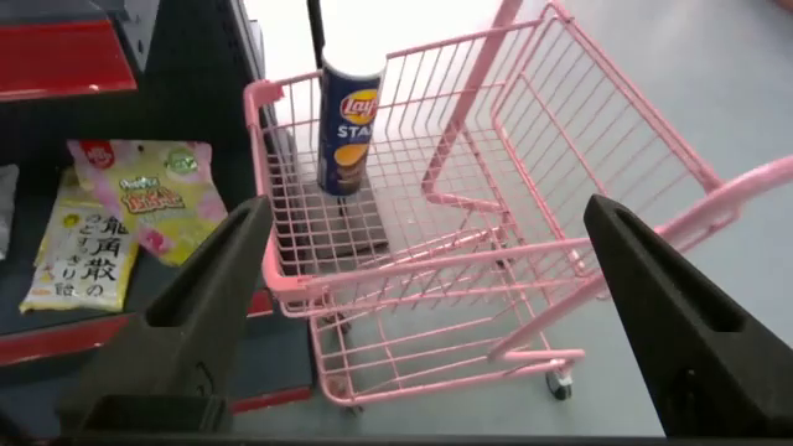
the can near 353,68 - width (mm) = 62
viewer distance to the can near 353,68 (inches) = 16.6
